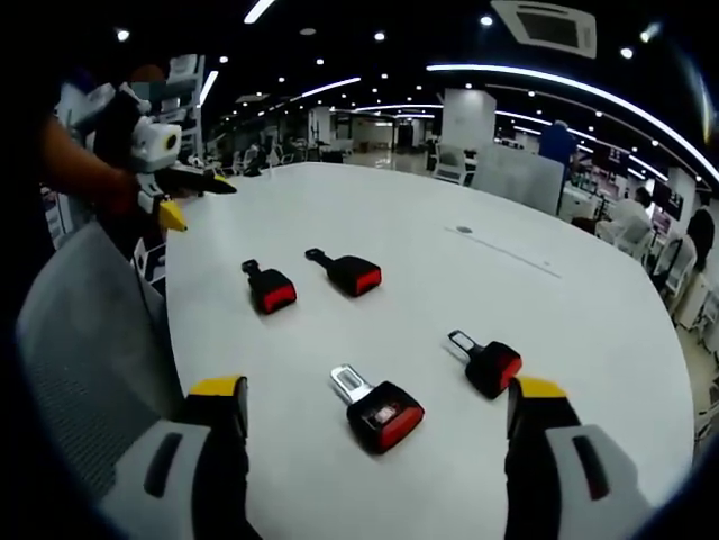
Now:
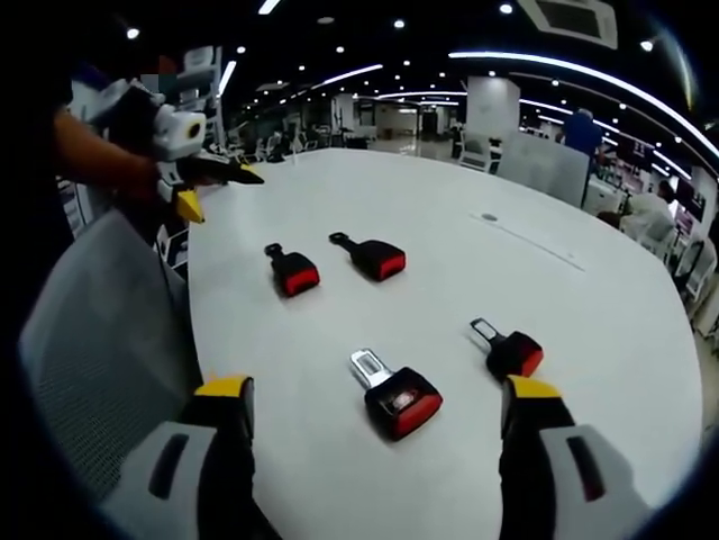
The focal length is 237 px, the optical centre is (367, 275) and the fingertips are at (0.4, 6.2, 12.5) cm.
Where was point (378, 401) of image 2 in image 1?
[360, 415]
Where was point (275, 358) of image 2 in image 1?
[256, 374]
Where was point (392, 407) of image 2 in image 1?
[375, 421]
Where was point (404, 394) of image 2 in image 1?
[386, 408]
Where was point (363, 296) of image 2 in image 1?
[339, 312]
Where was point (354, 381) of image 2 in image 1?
[335, 397]
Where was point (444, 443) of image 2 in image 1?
[429, 454]
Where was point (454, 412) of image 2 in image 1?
[437, 424]
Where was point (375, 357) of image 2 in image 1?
[355, 372]
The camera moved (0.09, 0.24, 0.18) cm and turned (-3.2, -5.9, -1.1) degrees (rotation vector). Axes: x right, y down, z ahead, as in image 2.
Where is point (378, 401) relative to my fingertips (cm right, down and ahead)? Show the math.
Same point in image 1: (360, 415)
Lens distortion: too large to triangulate
Estimated depth ≈ 15.3 cm
Right of the camera ≈ 0.8 cm
Down from the camera ≈ 9.0 cm
From the fingertips = (right, down, depth) - fingertips = (0.8, 9.0, 15.3) - (0.4, 6.2, 12.5) = (0.4, 2.8, 2.8) cm
If I closed now, would that point be between the fingertips? no
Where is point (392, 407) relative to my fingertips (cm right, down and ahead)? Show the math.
Same point in image 1: (375, 421)
Lens distortion: too large to triangulate
Estimated depth ≈ 14.7 cm
Right of the camera ≈ 1.8 cm
Down from the camera ≈ 9.2 cm
From the fingertips = (right, down, depth) - fingertips = (1.8, 9.2, 14.7) - (0.4, 6.2, 12.5) = (1.4, 3.0, 2.2) cm
If I closed now, would that point be between the fingertips? no
